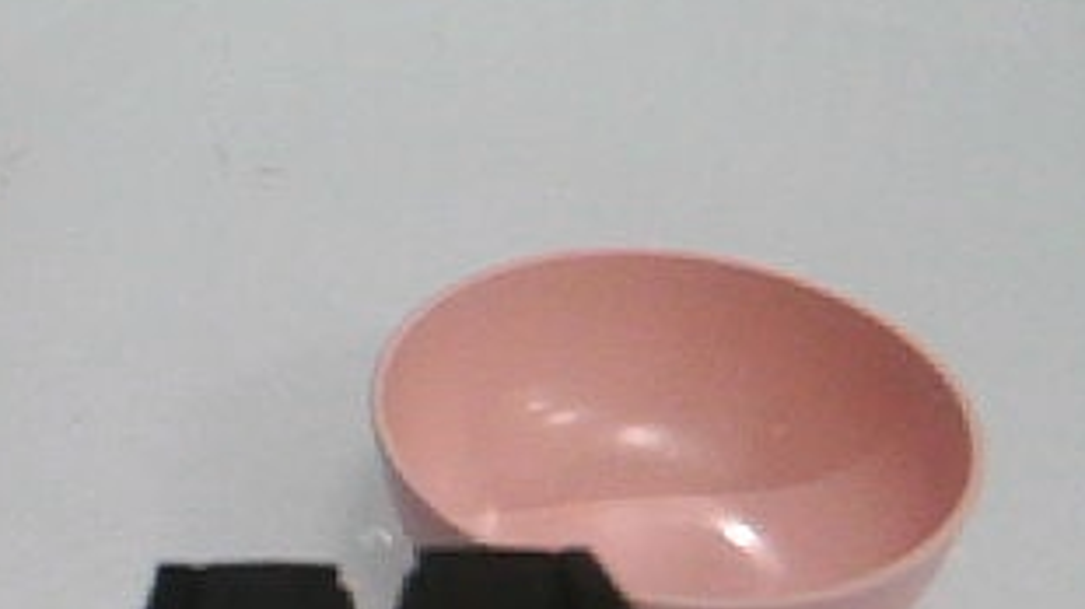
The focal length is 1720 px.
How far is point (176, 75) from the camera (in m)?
0.676
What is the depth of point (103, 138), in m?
0.627
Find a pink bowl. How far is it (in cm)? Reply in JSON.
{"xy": [701, 421], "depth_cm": 44.4}
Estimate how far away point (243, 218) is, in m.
0.578
